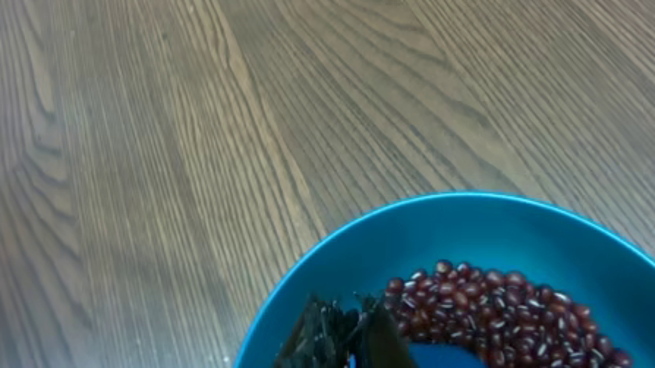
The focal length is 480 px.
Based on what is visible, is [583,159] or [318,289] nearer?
[318,289]

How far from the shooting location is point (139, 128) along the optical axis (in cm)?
36.5

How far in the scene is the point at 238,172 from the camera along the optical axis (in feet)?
1.068

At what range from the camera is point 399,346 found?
0.073 meters

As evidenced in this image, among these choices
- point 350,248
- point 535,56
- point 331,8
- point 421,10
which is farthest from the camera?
point 331,8

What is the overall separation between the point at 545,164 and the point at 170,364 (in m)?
0.249

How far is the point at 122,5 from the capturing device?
422 millimetres

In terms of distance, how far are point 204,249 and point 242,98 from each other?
0.360ft

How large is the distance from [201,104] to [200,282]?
0.130m

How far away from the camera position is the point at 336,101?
1.050ft

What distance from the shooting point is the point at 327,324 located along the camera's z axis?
81mm

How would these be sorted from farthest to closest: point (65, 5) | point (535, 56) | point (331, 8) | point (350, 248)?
1. point (65, 5)
2. point (331, 8)
3. point (535, 56)
4. point (350, 248)

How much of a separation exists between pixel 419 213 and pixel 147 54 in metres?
0.302

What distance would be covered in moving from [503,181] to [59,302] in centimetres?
30.0

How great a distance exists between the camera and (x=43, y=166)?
15.12 inches

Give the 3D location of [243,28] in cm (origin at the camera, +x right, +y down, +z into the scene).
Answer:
(-6.5, -12.1, 36.8)

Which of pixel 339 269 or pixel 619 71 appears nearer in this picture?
pixel 339 269

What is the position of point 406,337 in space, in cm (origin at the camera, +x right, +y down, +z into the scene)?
(3.5, 6.8, 21.3)

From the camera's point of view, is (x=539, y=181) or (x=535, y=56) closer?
(x=539, y=181)

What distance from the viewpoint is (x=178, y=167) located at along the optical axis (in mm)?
342

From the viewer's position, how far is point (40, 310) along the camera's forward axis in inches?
13.34

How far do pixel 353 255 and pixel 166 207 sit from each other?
185mm

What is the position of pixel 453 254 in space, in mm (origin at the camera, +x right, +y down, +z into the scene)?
(55, 31, 207)
